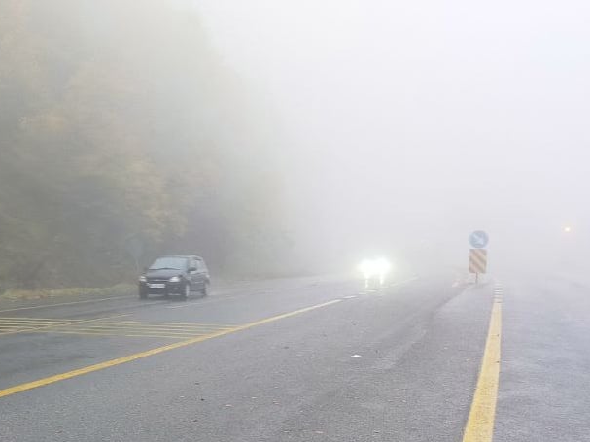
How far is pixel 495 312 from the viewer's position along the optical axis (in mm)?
17204

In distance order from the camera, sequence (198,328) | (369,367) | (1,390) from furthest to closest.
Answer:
(198,328) > (369,367) > (1,390)

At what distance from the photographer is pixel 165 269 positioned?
74.7ft

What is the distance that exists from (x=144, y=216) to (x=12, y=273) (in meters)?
7.14

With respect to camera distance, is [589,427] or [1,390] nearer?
[589,427]

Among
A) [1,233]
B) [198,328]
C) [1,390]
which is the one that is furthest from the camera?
[1,233]

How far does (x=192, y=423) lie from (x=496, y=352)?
19.8ft

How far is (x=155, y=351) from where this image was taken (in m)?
10.1

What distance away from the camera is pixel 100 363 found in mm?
8938

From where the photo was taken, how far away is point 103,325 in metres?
13.6

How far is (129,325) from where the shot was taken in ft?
44.8

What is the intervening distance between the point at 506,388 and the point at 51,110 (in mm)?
26274

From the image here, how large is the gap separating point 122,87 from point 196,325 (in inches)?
835

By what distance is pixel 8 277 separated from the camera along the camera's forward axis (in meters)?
24.9

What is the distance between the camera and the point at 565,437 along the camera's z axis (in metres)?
5.78

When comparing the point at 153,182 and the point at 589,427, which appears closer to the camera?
the point at 589,427

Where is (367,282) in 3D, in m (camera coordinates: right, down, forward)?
(3.76, 3.16, 33.84)

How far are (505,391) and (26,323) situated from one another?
416 inches

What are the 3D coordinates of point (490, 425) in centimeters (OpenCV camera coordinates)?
(181, 190, 606)

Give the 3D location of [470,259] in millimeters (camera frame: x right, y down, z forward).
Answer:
(8962, 1981, 33359)

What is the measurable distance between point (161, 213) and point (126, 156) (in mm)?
3395

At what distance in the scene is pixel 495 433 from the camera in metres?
5.82

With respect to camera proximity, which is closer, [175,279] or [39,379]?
[39,379]
